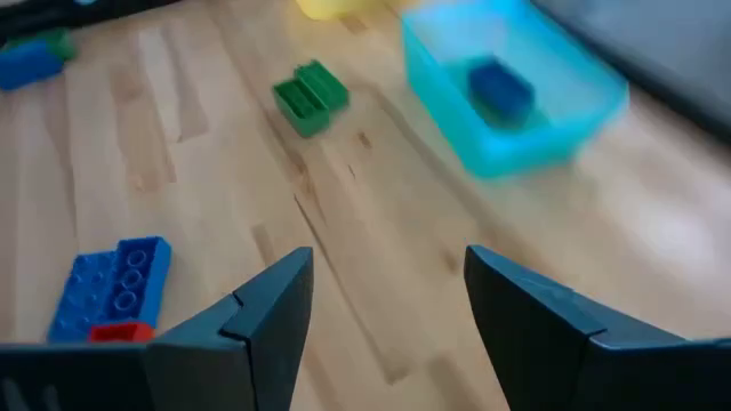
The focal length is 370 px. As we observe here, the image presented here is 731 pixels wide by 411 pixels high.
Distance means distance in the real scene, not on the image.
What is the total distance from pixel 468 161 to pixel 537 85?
0.418 ft

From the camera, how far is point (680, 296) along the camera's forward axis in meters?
0.258

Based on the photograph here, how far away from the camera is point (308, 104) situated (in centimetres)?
35.7

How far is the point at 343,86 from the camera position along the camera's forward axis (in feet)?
1.212

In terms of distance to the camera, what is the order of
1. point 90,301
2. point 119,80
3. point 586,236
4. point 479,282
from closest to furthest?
point 479,282 → point 90,301 → point 586,236 → point 119,80

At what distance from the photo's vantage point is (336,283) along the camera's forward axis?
0.900ft

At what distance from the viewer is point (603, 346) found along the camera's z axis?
2.23 inches

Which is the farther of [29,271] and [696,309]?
[29,271]

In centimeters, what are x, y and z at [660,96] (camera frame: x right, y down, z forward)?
(29.1, -10.5, 36.1)

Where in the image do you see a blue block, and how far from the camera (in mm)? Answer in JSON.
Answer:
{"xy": [499, 86], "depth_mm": 359}

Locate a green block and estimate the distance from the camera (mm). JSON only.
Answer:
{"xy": [307, 97], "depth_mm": 365}

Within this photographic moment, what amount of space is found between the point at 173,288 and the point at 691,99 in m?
0.480

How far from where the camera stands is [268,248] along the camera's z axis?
11.56 inches

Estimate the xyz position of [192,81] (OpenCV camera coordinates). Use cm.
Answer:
(-19.3, -13.7, 41.8)

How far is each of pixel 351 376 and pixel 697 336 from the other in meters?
0.228

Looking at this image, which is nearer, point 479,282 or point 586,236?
point 479,282

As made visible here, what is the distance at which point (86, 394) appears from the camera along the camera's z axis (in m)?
0.035

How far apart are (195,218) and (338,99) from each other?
17.3cm

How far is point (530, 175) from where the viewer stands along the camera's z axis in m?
0.324
